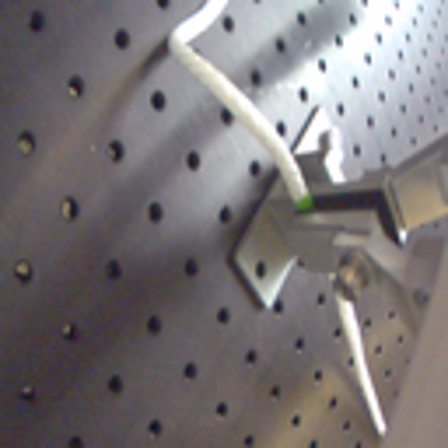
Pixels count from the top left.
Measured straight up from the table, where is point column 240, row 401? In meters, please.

Its height is 0.000 meters.

